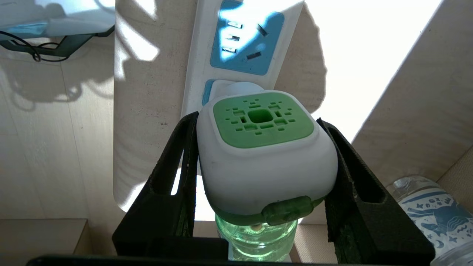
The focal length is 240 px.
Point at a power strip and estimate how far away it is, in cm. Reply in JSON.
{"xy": [244, 29], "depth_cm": 14.8}
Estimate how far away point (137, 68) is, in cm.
16.2
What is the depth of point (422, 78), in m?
0.201
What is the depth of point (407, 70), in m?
0.193
